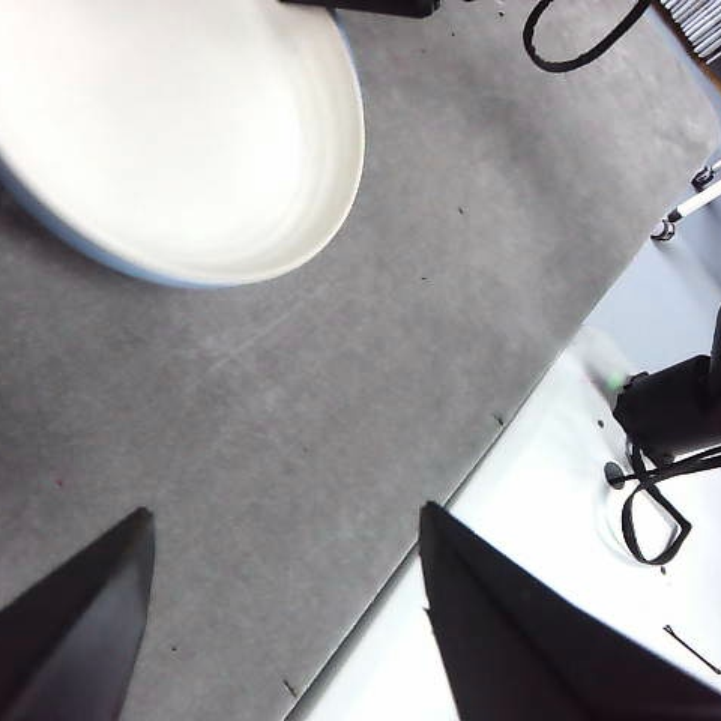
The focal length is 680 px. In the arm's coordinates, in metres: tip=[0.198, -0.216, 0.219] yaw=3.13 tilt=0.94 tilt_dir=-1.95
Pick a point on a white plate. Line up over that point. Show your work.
White plate: pixel (182, 135)
Spot straight below the gripper: (83, 641)
Gap right in the picture ~ 0.013 m
Gap up in the picture ~ 0.261 m
Picture right, in the arm's axes = (cos(yaw), sin(yaw)) = (cos(3.13), sin(3.13)) = (-1.000, 0.012)
Picture up, in the arm's axes = (-sin(yaw), cos(yaw)) = (-0.012, -1.000)
Move = gap right * picture right + gap up * picture up = 0.013 * (-1.000, 0.012) + 0.261 * (-0.012, -1.000) = (-0.016, -0.261) m
Target = tip + move = (0.198, -0.216) + (-0.016, -0.261) = (0.182, -0.477) m
Distance to move = sqrt((-0.016)**2 + (-0.261)**2) = 0.261 m
Lined up before moving (within 0.02 m)? 0.261 >= 0.02, so no
